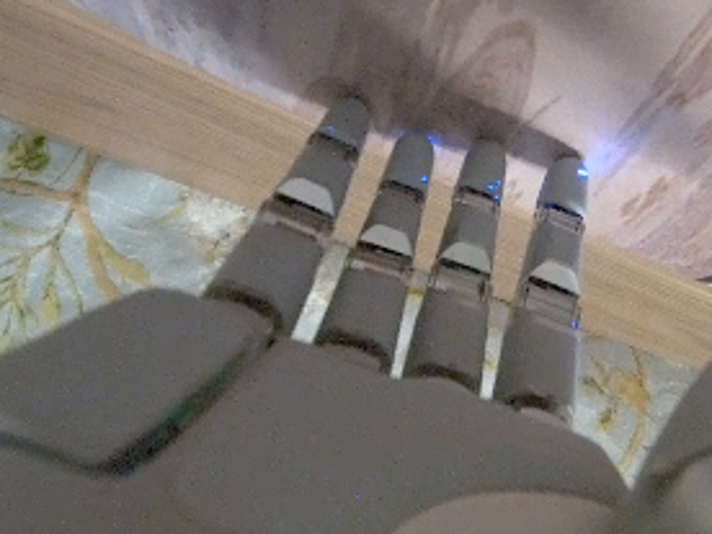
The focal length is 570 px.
The spot at pixel (233, 107) or the spot at pixel (9, 176): which one is nearer the camera?
The spot at pixel (233, 107)
What is the depth value of the spot at pixel (9, 323)?
43.5 centimetres
Guess how far the spot at pixel (584, 310) is from the lens.
45.7 centimetres
What's the spatial distance between the spot at pixel (9, 323) and the spot at pixel (83, 148)?
11.6 centimetres
